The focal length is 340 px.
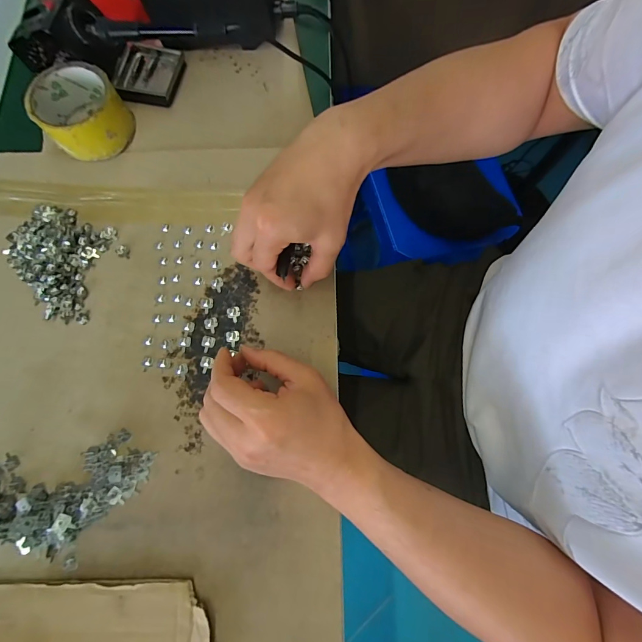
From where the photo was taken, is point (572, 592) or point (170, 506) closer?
point (572, 592)

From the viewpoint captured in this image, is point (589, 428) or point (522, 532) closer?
point (589, 428)

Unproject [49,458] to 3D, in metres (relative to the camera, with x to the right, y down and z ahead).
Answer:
(-0.248, 0.126, 0.312)

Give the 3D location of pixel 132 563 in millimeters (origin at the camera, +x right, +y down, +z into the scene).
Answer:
(-161, 207, 292)

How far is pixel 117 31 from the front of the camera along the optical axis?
35.9cm

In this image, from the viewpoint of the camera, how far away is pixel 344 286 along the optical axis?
1.547 ft

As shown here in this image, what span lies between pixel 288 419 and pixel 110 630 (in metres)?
0.235

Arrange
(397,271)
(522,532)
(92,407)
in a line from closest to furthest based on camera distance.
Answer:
(522,532), (92,407), (397,271)

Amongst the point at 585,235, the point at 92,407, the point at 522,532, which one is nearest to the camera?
the point at 585,235

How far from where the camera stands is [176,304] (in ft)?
1.139

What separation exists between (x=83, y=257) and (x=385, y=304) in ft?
1.170

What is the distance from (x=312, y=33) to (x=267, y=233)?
1.210ft

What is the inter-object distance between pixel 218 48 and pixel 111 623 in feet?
1.990

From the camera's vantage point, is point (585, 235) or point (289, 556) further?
point (289, 556)

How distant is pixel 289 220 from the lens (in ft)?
0.851

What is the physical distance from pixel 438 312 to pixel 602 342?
0.215m

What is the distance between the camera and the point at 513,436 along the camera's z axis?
32.8 cm

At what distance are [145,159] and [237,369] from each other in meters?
0.273

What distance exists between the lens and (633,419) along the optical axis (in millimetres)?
216

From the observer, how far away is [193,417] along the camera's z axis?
0.321 m

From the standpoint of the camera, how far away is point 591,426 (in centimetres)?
25.1

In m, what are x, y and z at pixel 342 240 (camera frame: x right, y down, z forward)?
(0.019, -0.070, 0.298)

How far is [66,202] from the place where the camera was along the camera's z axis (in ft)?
1.226
